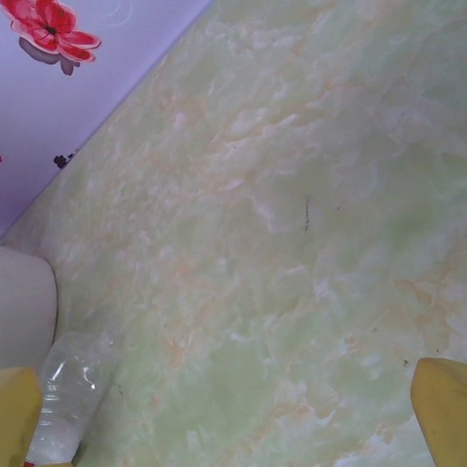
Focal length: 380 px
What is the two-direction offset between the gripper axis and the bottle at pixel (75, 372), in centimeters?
left 15.7 centimeters / down 23.6 centimeters
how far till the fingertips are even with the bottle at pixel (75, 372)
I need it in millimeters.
241 millimeters
